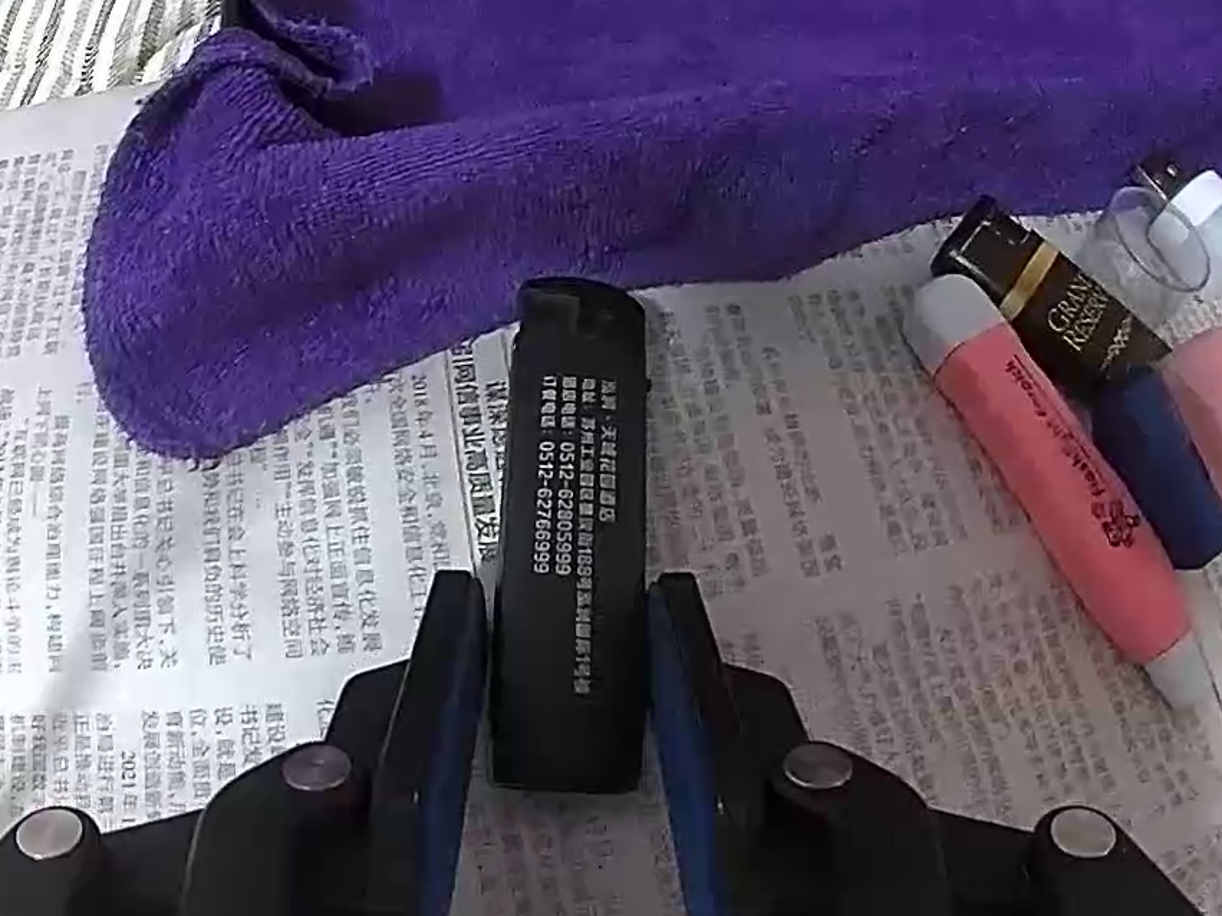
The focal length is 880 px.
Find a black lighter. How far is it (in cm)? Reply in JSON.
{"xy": [572, 599], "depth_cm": 11.6}
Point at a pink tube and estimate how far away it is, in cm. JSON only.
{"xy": [1059, 477], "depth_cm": 12.9}
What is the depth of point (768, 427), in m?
0.14
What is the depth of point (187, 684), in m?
0.12
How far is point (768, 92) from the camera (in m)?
0.13
